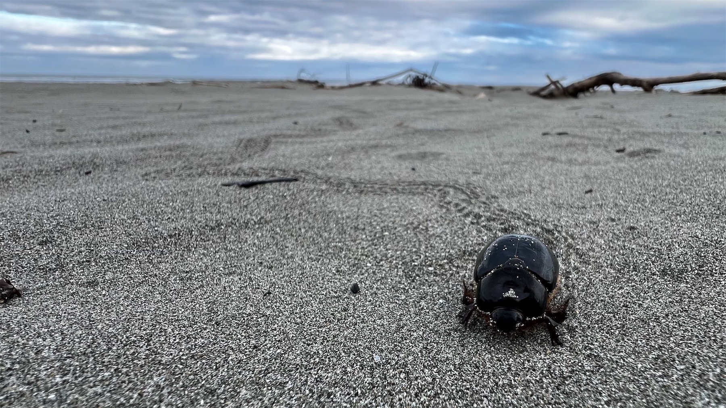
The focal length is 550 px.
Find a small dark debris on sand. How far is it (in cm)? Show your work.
Pixel: (259, 182)
Endpoints: (223, 185), (297, 179)
Size in pixels = √((297 − 223)² + (185 − 179)²) = 74 px
True size ≈ 5.0 cm
Distance from the camera = focal length × true size / size in pixels = 550 × 5.0 / 74 = 37.2 cm
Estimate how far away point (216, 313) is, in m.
0.228
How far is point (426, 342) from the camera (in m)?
0.211
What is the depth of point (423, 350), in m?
0.207
